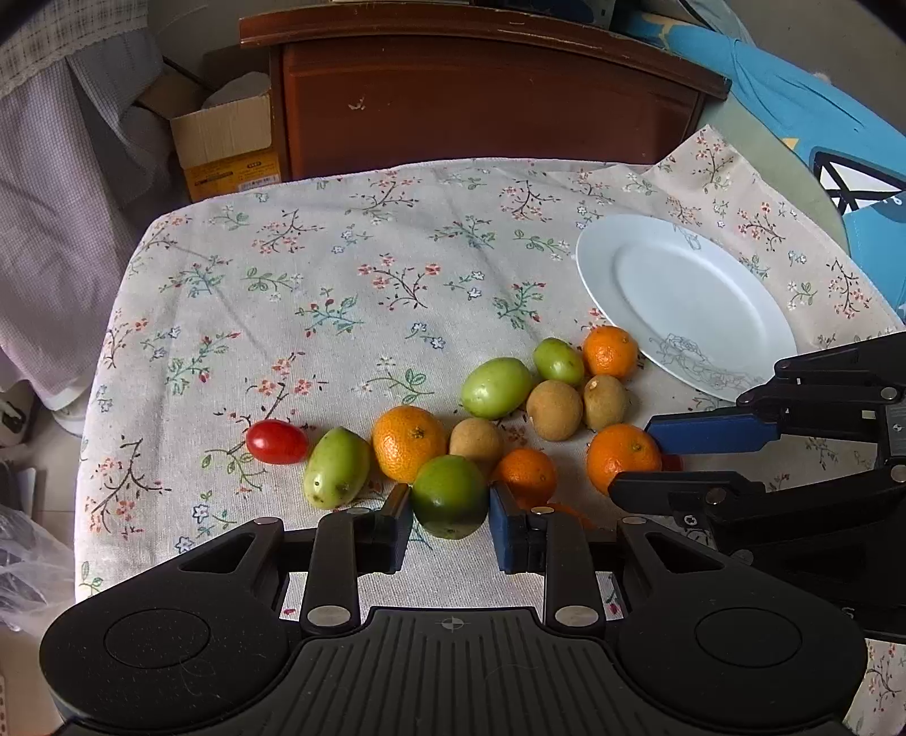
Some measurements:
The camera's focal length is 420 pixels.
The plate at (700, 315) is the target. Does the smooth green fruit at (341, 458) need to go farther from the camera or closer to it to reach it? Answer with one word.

Farther

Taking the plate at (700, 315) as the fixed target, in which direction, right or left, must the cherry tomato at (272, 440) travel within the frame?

Right

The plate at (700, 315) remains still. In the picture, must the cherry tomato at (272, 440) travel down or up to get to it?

Up

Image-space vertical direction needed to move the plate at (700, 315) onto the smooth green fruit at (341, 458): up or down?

Down

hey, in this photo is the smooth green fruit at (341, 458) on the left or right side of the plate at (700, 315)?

Left

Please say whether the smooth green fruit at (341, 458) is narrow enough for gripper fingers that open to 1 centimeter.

Nope

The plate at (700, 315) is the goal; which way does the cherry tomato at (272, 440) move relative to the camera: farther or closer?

Farther

